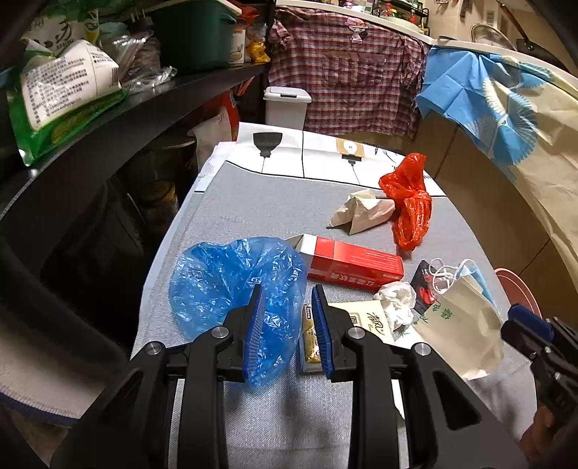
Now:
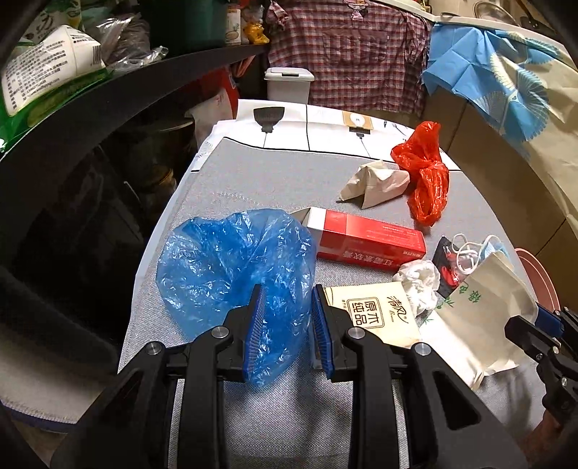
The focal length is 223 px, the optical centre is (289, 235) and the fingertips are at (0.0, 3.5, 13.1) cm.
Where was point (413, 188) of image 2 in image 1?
[398, 215]
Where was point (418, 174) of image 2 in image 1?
[403, 203]
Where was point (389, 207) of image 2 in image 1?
[374, 233]
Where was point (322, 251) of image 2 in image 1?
[312, 273]
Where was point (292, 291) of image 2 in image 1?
[285, 309]
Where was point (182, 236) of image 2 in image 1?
[191, 258]
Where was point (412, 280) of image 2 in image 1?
[390, 299]
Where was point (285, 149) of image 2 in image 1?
[281, 175]
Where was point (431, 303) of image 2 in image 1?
[407, 319]
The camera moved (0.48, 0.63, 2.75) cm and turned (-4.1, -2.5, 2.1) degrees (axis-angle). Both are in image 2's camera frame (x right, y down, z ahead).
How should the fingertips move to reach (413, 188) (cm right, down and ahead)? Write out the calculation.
Match in image 1: (398, 215)
Lens distortion: too large to triangulate
Depth by eye ≈ 25.3 cm
Right of the camera ≈ 16.2 cm
Down from the camera ≈ -6.1 cm
From the fingertips = (right, down, depth) − fingertips = (16.2, -6.1, 25.3) − (0.0, 3.5, 13.1) = (16.2, -9.6, 12.2) cm
Between the fingers? no
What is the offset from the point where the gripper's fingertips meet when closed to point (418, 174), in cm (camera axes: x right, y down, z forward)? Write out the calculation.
Match in image 1: (403, 203)
Lens distortion: too large to triangulate
Depth by eye ≈ 23.5 cm
Right of the camera ≈ 16.0 cm
Down from the camera ≈ -7.5 cm
From the fingertips = (right, down, depth) − fingertips = (16.0, -7.5, 23.5) − (0.0, 3.5, 13.1) = (16.0, -11.0, 10.4) cm
Between the fingers? no
